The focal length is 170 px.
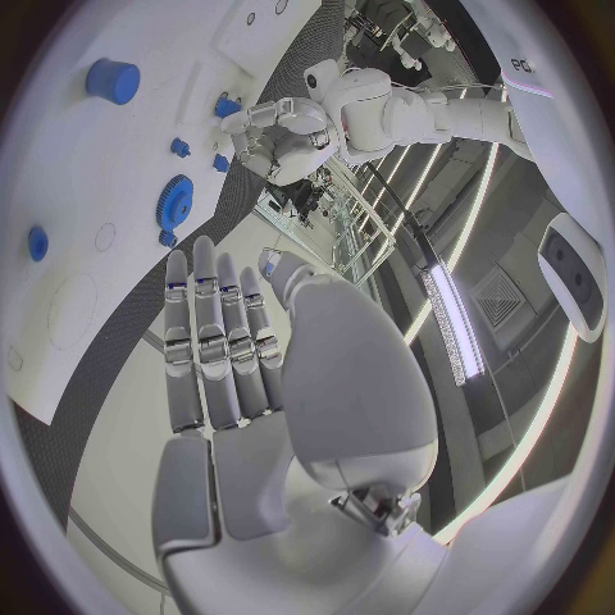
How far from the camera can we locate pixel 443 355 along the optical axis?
163.3cm

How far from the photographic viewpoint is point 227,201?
382 millimetres

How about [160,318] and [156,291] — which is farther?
[160,318]

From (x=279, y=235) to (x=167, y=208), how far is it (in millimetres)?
1256

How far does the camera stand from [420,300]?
2112 millimetres

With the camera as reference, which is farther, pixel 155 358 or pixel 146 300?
pixel 155 358

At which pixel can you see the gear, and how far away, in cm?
(174,197), 16.0 cm

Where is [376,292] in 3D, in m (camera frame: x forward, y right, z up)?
(2.500, 1.128, 0.161)

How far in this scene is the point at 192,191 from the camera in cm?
18.9

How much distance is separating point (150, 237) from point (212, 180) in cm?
13.6

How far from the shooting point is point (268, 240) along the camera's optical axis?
1272 mm

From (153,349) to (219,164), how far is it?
3.275 ft

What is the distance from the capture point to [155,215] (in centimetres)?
15.4

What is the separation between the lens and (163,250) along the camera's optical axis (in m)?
0.207

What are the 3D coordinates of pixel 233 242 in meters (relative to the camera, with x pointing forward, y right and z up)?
(1.130, -0.476, 0.354)

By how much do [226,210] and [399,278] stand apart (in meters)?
2.807

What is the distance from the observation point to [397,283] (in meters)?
2.571

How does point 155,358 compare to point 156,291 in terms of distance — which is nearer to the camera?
point 156,291
